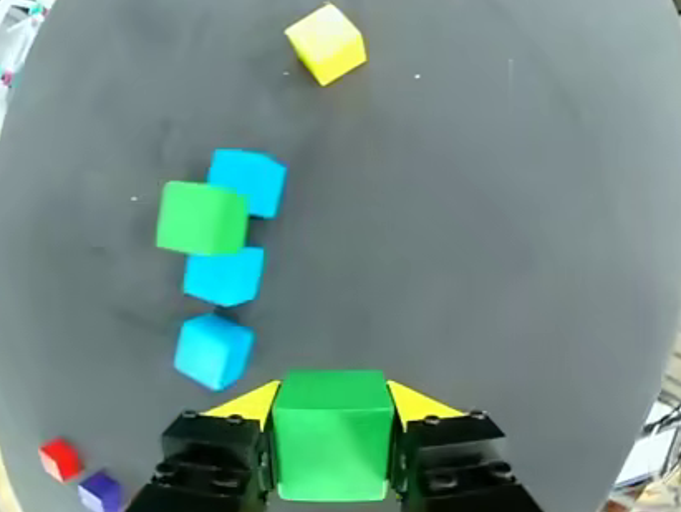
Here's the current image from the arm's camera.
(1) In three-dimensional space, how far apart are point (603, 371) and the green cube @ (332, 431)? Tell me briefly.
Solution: 7.5 inches or so.
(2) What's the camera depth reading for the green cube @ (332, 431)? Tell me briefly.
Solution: Roughly 3.1 inches.
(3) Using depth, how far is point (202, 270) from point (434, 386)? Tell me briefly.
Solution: 5.5 inches or so.
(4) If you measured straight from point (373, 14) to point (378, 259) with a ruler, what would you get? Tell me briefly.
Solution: Straight line: 6.1 inches.
